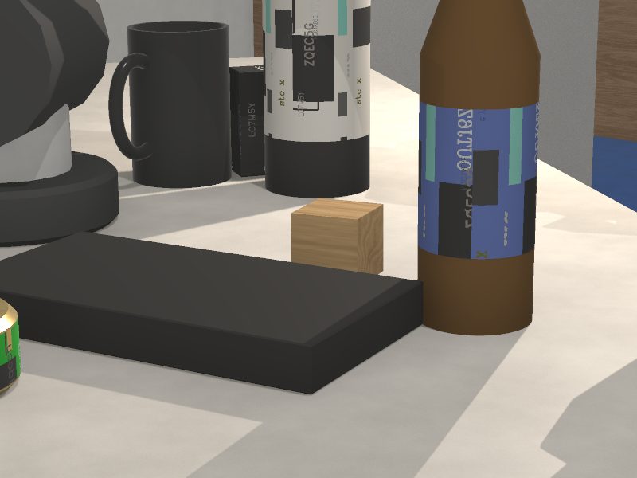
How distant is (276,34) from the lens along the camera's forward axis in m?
1.033

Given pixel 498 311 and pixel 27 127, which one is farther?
pixel 27 127

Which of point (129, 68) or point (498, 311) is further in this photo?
point (129, 68)

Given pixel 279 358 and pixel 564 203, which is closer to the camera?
pixel 279 358

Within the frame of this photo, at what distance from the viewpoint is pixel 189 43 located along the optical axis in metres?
1.058

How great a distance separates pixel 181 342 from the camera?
27.73 inches

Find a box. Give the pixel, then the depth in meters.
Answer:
(207,309), 0.721 meters

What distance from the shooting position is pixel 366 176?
1.071 meters

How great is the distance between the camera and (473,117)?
727mm

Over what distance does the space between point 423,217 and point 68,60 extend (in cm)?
28.8

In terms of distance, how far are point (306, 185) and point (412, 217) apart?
0.305 ft

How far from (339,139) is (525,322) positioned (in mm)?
312

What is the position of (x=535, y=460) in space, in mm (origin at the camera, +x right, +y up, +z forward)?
(87, -89, 602)

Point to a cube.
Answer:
(339, 235)

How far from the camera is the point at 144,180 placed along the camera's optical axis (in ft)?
3.583

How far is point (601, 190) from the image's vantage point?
13.574ft

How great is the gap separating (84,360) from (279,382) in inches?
4.09

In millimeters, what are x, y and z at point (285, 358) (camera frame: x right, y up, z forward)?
(-15, -54, 677)

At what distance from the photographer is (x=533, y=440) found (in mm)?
622
